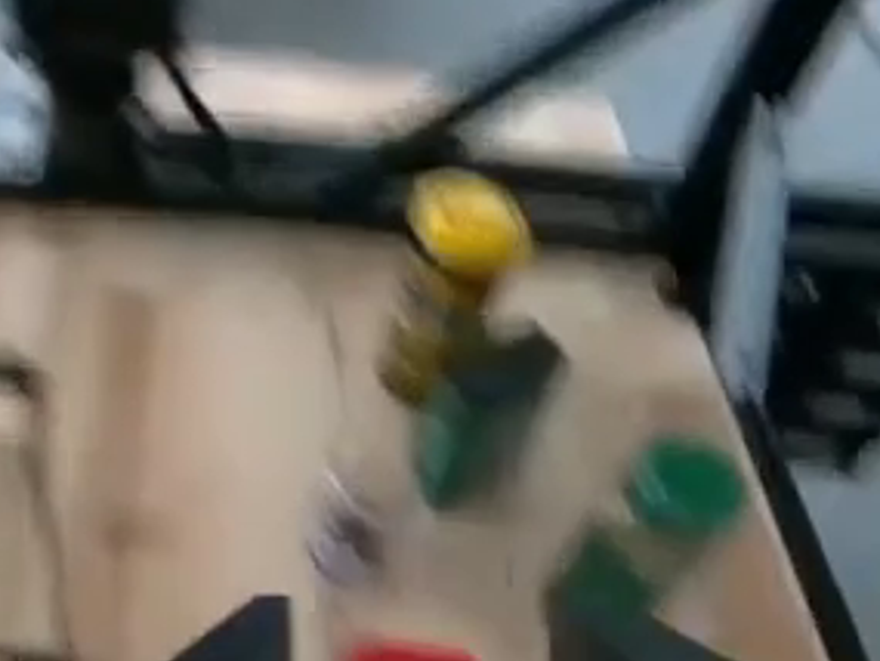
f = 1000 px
If a push sent the yellow-topped jar @ (461, 214) sliding away from the green lid @ (680, 495), which direction would it head from the camera's viewpoint, left or right? left
If the green lid @ (680, 495) rolls and bumps the yellow-topped jar @ (461, 214), does the yellow-topped jar @ (461, 214) get pushed right or left as the camera sees it? left
